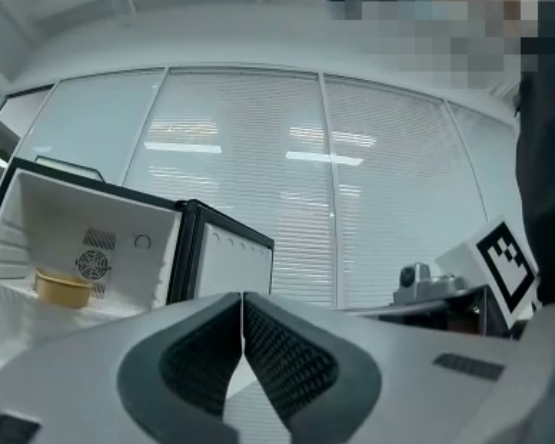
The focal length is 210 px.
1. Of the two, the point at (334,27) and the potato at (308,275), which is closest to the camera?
No potato in this image
2. In terms of distance to the camera, which is greater: the point at (313,312) or the point at (122,280)?
The point at (122,280)
3. What is the depth value of the point at (159,300)? [meters]
0.396 m
4. At which pixel can you see any container, and how far away, in meters?
(62,285), 0.283 m
